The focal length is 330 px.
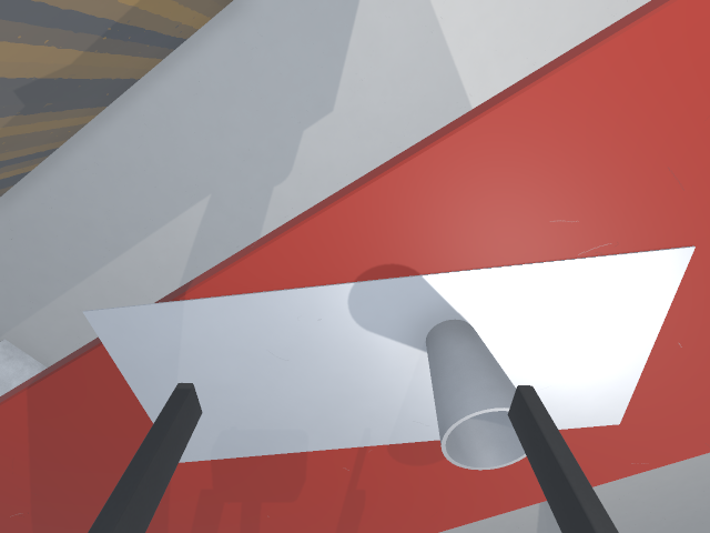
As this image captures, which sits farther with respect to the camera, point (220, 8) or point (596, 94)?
point (220, 8)

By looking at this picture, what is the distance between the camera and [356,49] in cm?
82.1

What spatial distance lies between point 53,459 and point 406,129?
3.086 ft

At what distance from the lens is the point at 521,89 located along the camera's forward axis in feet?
0.72

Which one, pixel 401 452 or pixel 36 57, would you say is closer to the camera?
pixel 401 452

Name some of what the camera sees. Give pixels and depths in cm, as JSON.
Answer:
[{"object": "cup", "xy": [470, 394], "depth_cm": 22.8}]

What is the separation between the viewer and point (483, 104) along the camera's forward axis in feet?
0.79

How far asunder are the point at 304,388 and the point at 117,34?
70.3 cm

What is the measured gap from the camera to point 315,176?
3.182ft

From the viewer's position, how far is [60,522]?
474mm

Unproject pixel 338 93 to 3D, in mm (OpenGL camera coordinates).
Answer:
(-42, 449, -868)

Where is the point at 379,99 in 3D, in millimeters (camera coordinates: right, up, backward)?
(66, 439, -876)

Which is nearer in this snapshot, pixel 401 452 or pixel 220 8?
pixel 401 452

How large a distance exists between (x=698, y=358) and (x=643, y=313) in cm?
10.1

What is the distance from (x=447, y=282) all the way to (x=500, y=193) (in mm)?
84

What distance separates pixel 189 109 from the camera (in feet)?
2.88

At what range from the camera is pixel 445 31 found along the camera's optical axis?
2.648 ft

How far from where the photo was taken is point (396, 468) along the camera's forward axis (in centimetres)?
42.5
